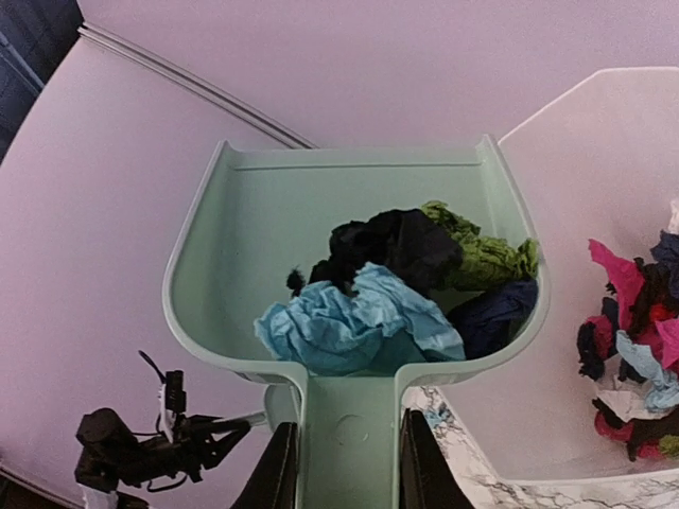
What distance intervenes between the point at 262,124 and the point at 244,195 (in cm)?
66.3

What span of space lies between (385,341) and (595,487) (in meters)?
0.364

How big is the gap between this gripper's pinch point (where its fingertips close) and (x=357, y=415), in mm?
10

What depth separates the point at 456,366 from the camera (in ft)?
0.306

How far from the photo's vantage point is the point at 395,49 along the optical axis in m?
0.404

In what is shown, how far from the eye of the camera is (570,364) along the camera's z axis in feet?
0.850

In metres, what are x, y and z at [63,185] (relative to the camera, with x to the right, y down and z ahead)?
(-0.566, -0.141, 0.623)

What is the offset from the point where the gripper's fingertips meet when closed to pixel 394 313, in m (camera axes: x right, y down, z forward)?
(0.018, -0.033, 0.017)

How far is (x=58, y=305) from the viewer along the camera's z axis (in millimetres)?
621

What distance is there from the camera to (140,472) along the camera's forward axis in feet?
1.259

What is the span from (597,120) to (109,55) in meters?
0.897

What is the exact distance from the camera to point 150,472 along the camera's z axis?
1.281ft

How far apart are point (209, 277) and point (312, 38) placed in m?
0.432

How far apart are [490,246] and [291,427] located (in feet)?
0.302

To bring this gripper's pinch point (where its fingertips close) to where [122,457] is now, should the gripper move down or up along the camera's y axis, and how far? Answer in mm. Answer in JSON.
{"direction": "down", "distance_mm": 211}

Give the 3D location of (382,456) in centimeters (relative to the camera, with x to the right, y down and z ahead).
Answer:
(1.3, 5.3, 8.4)

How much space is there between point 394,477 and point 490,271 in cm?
7.8

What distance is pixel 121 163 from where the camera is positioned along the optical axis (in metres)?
0.674

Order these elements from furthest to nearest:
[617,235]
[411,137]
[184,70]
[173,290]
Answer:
[184,70], [411,137], [617,235], [173,290]

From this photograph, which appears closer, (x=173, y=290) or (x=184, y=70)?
(x=173, y=290)

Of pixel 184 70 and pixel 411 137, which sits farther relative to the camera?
pixel 184 70

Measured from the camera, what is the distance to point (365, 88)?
1.697 ft

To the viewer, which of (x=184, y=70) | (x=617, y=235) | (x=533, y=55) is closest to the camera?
(x=617, y=235)

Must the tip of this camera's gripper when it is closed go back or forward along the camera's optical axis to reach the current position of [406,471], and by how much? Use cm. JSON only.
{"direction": "back", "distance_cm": 2.1}

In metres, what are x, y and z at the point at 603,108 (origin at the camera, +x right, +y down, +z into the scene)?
(0.169, -0.089, 0.172)

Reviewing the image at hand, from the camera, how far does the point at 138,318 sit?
692mm

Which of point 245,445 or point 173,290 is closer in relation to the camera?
point 173,290
